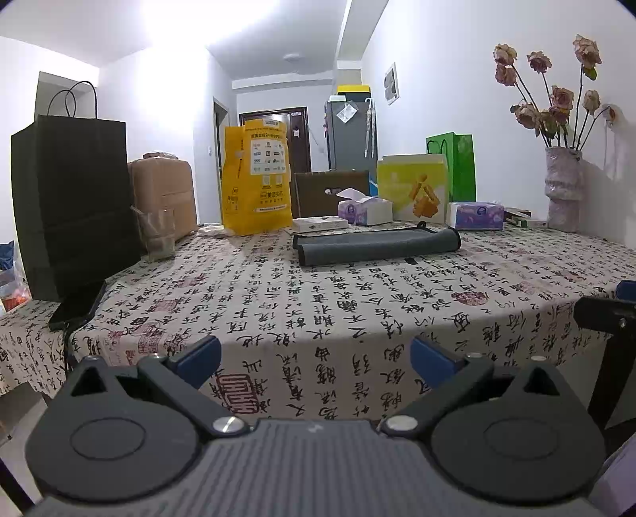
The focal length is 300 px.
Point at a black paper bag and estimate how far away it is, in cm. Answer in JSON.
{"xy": [71, 214], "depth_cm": 39.0}
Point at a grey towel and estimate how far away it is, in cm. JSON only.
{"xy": [378, 245], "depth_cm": 48.9}
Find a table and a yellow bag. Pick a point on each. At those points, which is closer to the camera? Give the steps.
Table: at (357, 318), depth ≈ 29.8 cm
Yellow bag: at (256, 179), depth ≈ 75.0 cm
Comparison: 29.8 < 75.0
Closer: table
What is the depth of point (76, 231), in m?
0.403
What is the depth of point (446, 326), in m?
0.267
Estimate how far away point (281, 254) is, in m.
0.561
